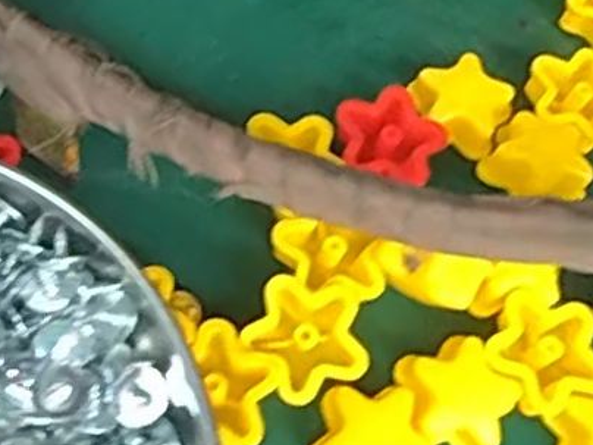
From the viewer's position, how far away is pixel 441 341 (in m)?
0.211

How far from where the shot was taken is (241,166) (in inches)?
6.38

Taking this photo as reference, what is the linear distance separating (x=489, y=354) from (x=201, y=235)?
0.230 ft

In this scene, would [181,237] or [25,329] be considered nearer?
[25,329]

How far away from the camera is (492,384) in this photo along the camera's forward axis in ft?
0.647

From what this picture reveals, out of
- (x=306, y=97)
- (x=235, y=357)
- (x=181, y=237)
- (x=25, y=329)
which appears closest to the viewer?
(x=25, y=329)

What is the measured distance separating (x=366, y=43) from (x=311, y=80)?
0.019 meters

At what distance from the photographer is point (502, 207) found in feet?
0.536

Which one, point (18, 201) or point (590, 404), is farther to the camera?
point (590, 404)

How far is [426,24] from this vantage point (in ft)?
0.817

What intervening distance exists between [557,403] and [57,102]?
0.400 ft

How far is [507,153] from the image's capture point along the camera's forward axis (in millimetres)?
223

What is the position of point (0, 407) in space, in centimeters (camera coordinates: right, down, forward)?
(-5.1, 3.2, 15.3)

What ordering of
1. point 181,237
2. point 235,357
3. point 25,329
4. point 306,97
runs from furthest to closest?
1. point 306,97
2. point 181,237
3. point 235,357
4. point 25,329

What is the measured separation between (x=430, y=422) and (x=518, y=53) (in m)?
0.111

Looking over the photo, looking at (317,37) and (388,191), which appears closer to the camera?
(388,191)

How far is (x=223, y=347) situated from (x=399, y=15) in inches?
4.38

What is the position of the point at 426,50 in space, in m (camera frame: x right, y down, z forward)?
(0.036, -0.047, 0.246)

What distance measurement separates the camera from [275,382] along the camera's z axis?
0.624 feet

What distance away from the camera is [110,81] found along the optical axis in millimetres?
162

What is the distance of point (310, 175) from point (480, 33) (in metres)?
0.112

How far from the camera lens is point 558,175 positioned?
0.222 m

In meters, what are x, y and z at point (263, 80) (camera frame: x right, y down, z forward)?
(-0.009, -0.038, 0.237)
